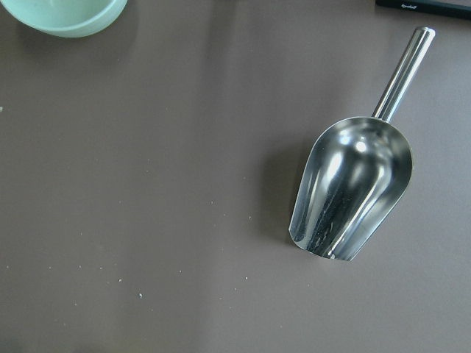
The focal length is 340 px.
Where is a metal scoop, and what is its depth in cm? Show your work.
Pixel: (358, 167)
Edges: (342, 119), (411, 173)
Size in pixels = √((411 − 342)² + (173 − 119)²) = 88 px
True size ≈ 8.2 cm
Distance = focal length × true size / size in pixels = 340 × 8.2 / 88 = 31.7 cm
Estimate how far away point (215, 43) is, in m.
0.372
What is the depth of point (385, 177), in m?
0.330
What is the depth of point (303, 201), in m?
0.340
